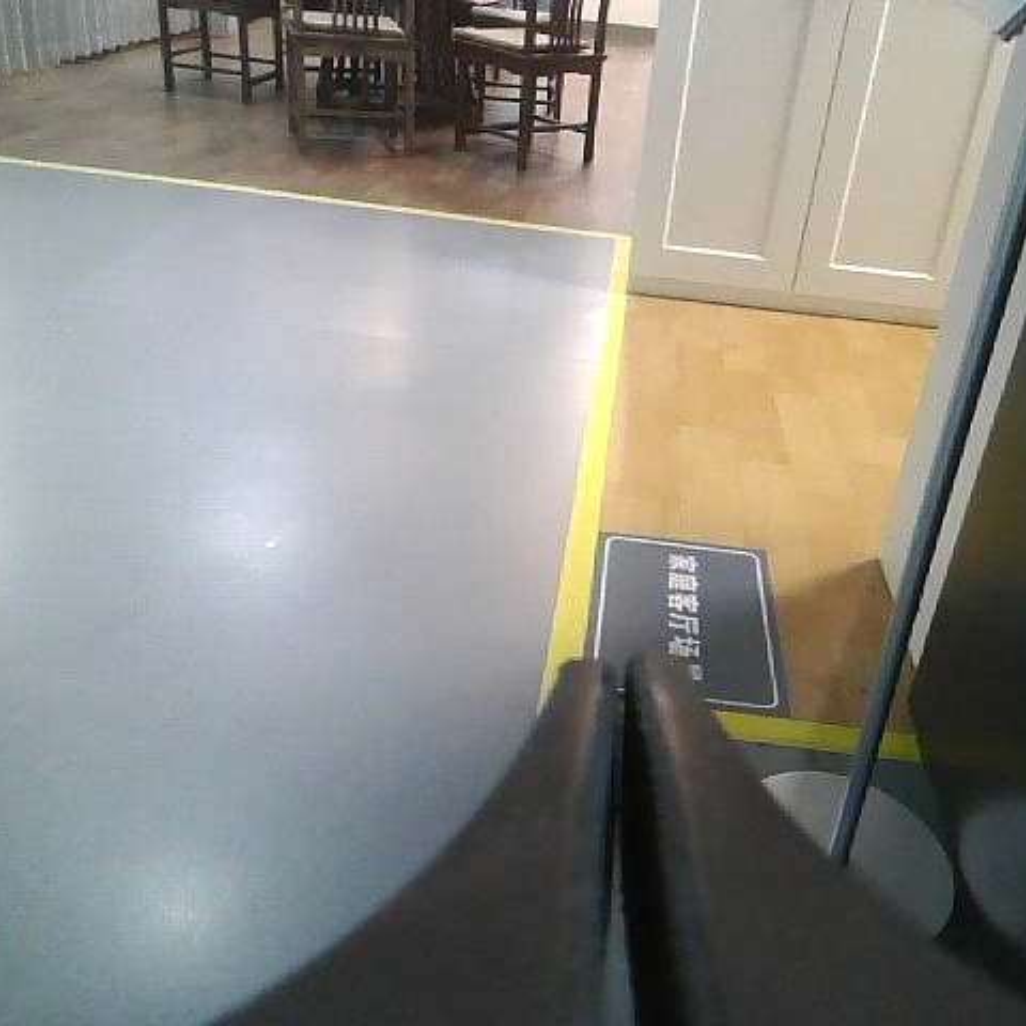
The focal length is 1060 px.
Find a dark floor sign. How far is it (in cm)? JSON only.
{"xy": [687, 599], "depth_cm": 174.8}
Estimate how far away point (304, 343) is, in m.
2.57
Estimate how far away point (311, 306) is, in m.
2.78
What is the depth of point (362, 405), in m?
2.29
